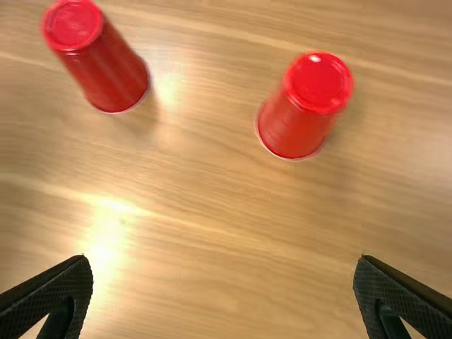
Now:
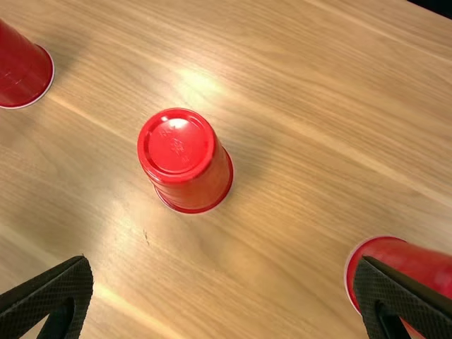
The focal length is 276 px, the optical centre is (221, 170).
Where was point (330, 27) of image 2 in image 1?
out of view
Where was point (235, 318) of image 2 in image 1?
[174, 182]
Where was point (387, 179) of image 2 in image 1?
[277, 49]
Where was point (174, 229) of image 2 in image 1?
[111, 128]
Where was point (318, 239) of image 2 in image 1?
[229, 106]
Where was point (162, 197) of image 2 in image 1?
[95, 105]
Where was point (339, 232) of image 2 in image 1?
[245, 98]
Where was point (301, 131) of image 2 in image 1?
[200, 28]
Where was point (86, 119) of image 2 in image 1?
[17, 60]
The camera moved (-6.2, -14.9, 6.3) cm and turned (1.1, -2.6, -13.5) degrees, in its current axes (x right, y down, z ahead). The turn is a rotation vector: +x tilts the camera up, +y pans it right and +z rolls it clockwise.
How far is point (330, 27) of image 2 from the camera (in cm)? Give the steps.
In image 1: out of view, so can't triangulate
Estimated depth: about 36.2 cm
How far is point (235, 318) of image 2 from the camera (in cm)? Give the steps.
In image 1: (174, 182)
Lens distortion: small
Corrected for the turn = (174, 182) rotated by (-1.1, 2.6, 13.5) degrees = (185, 177)
Disparity in y = 177 - 318 = -141 px
Pixels from centre = 177 - 170 = 7 px
Depth = (focal length * move down - pixels from centre * move ahead) / disparity = (276 * (-14.9) - 7 * 6.3) / (-141) = (-4112.4 - 44.1) / (-141) = -4156.5 / (-141) = 29.5 cm
